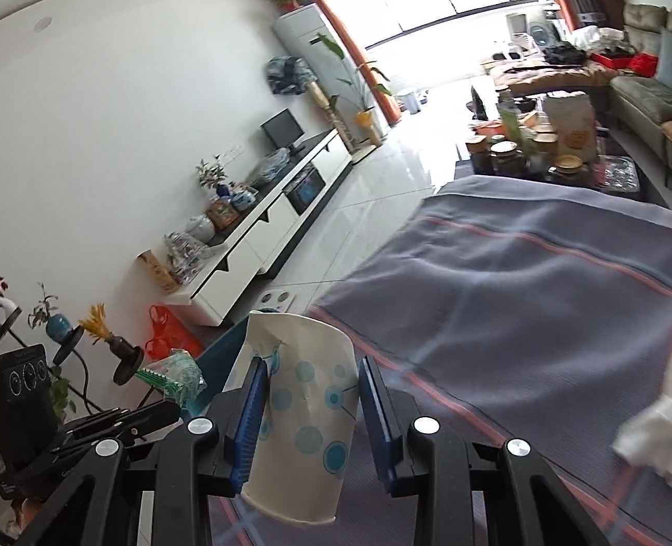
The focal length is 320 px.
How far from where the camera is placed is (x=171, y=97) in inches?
70.28

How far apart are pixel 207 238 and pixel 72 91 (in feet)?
4.598

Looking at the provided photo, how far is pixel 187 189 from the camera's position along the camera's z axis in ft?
6.160

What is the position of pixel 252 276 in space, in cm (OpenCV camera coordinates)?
(-49.8, 2.2, 184.6)

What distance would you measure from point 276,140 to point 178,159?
90.0 centimetres

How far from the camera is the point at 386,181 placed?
2.311 m

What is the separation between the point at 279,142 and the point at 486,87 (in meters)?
2.459

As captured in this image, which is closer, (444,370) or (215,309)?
(444,370)

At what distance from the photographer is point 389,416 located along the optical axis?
0.271 feet

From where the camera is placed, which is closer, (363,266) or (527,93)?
(363,266)

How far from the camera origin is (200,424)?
74 millimetres

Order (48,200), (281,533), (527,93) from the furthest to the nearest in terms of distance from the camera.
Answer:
(527,93) > (48,200) > (281,533)

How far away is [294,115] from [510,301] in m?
3.035

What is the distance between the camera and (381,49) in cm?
378.4

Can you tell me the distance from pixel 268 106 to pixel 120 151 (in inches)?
56.74

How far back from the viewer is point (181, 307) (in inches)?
63.36

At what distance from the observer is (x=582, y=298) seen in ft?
0.529

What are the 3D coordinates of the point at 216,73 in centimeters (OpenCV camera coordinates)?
(-93.6, -165.2, 209.6)

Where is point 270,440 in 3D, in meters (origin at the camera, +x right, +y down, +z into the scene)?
(-0.022, 0.059, 0.099)

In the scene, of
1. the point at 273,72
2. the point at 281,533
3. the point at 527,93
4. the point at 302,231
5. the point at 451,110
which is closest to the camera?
the point at 281,533

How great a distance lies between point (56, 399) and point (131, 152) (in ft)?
4.844

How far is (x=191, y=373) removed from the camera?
192 mm
